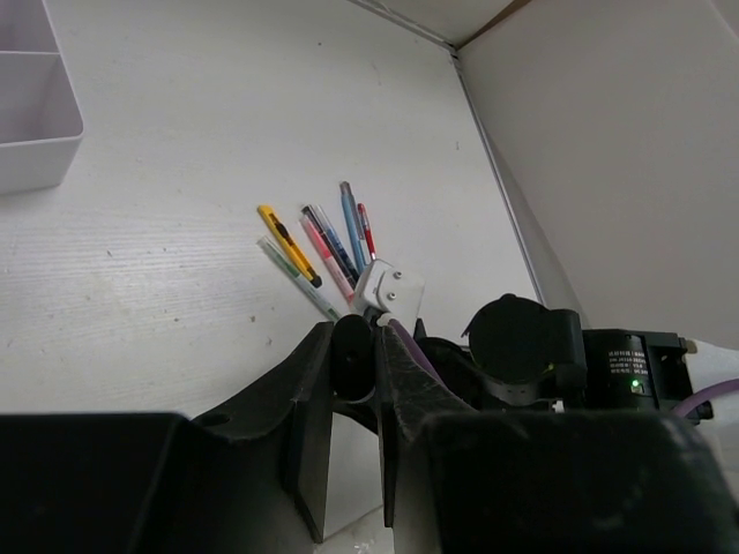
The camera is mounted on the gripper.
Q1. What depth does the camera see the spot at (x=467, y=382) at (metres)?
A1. approximately 0.324 metres

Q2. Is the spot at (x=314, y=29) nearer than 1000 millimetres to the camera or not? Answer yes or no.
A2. yes

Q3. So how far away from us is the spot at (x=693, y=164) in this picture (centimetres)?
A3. approximately 73.0 centimetres

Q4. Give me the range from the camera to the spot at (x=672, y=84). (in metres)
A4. approximately 0.743 metres

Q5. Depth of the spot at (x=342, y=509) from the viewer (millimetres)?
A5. approximately 423 millimetres

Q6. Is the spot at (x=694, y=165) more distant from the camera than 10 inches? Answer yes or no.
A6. yes

